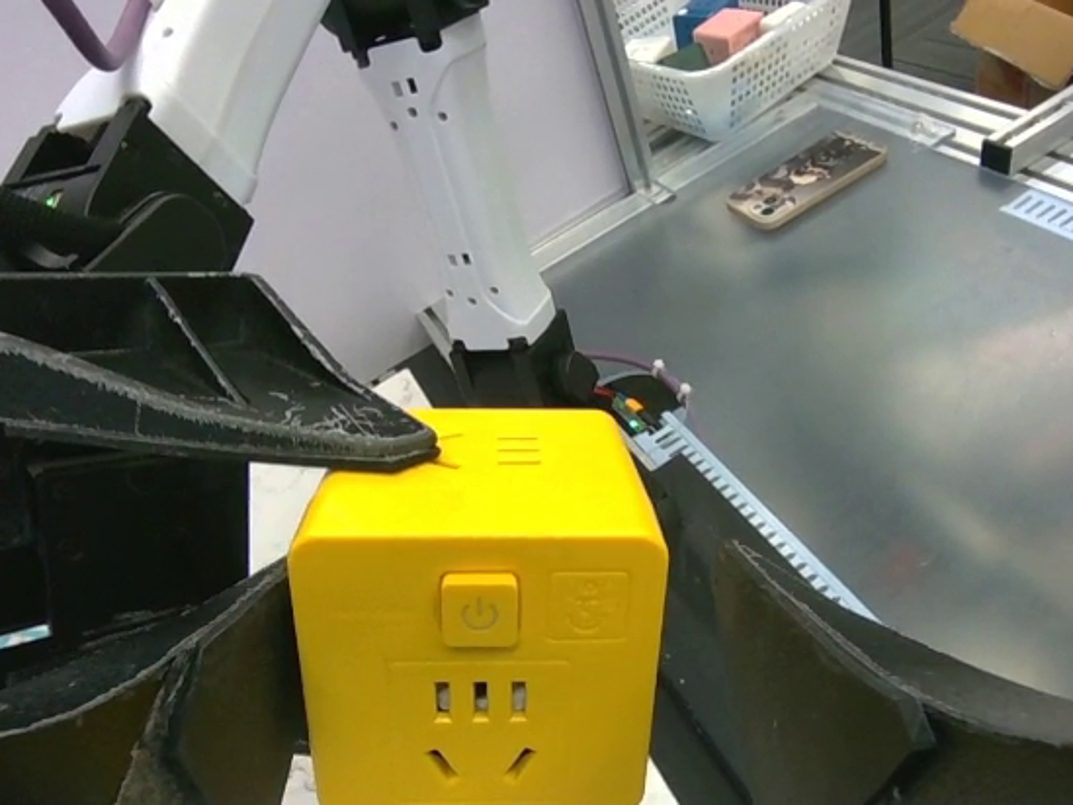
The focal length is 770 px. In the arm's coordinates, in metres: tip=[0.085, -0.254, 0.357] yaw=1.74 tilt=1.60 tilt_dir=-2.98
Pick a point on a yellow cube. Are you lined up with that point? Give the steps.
Yellow cube: at (479, 587)
Going straight down, the gripper lands at: (514, 567)
Error right in the image ≈ 0.006 m, ignoring height (the point only appears left of the landing spot because of the viewpoint)
Error up in the image ≈ -0.021 m
Image right, in the arm's axes = (cos(yaw), sin(yaw)) = (cos(1.74), sin(1.74)) = (-0.168, 0.986)
Image up, in the arm's axes = (-sin(yaw), cos(yaw)) = (-0.986, -0.168)
Move = error right × image right + error up × image up = 0.006 × (-0.168, 0.986) + (-0.021) × (-0.986, -0.168) = (0.020, 0.009) m
New position = tip + move = (0.085, -0.254) + (0.020, 0.009) = (0.105, -0.245) m
Distance to move = √(0.020² + 0.009²) = 0.022 m
Lined up (within 0.02 m)? 0.022 ≥ 0.02, so no
